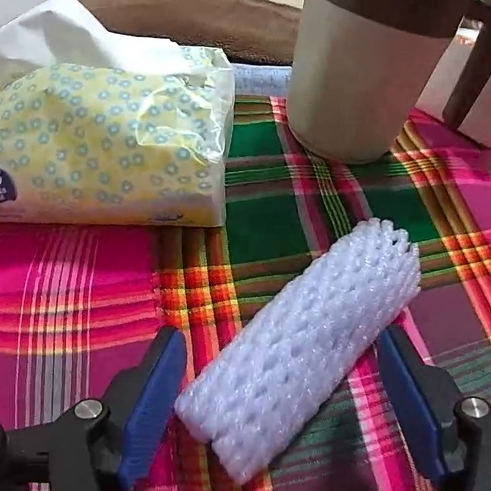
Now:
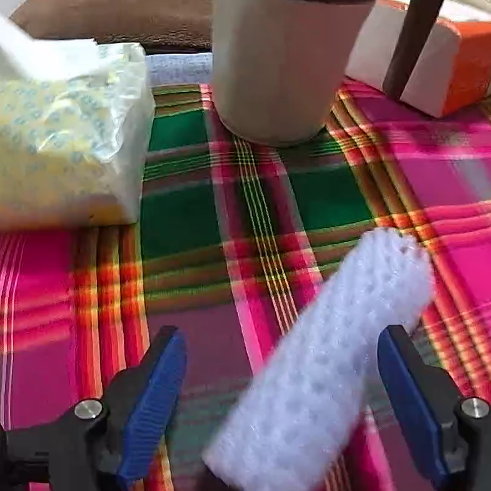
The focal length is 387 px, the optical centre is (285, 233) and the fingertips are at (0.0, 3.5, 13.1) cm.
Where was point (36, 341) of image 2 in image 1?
[117, 342]
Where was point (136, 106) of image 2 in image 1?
[229, 110]
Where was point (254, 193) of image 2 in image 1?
[335, 207]
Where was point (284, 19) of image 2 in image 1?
[371, 43]
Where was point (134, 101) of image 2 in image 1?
[228, 105]
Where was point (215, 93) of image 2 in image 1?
[289, 107]
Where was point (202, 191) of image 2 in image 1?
[285, 201]
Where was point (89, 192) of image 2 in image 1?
[187, 191]
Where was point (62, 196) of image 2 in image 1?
[156, 193]
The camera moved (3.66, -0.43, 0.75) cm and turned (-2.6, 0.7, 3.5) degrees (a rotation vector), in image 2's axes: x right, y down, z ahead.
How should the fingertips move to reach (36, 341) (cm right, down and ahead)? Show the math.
Same point in image 1: (117, 342)
Lens distortion: too large to triangulate
Depth ~ 12.6 cm
Right of the camera ~ -9.9 cm
Down from the camera ~ 4.3 cm
Offset = (right, down, depth) - fingertips = (-9.9, 4.3, 12.6) - (0.0, 3.5, 13.1) = (-9.9, 0.8, -0.5) cm
Between the fingers? no
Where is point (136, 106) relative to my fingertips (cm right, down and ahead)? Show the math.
Same point in image 1: (229, 110)
Lens distortion: too large to triangulate
Depth ~ 16.1 cm
Right of the camera ~ -6.8 cm
Down from the camera ~ -5.9 cm
Offset = (right, down, depth) - fingertips = (-6.8, -5.9, 16.1) - (0.0, 3.5, 13.1) = (-6.8, -9.4, 3.0) cm
Between the fingers? no
